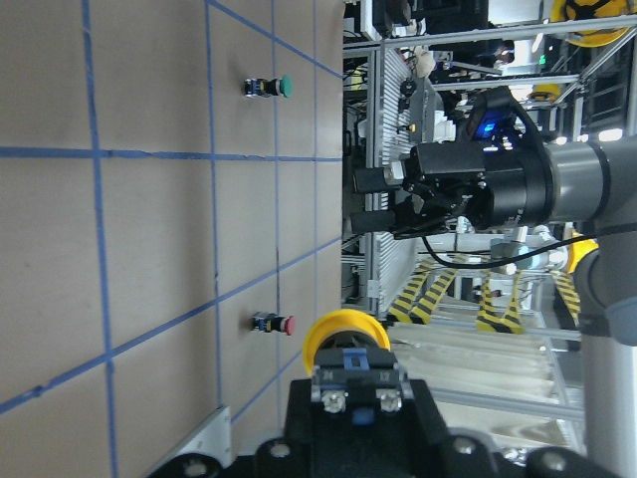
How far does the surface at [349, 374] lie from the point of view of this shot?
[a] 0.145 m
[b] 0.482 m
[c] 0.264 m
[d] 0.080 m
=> a
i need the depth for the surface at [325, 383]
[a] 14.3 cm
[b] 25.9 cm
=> a
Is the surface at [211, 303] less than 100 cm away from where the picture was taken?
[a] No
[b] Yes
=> b
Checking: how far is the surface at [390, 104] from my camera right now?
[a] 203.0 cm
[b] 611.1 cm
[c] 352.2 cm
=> a
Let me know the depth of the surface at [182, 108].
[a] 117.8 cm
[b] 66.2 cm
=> b
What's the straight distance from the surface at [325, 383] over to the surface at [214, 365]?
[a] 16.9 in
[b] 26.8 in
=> b
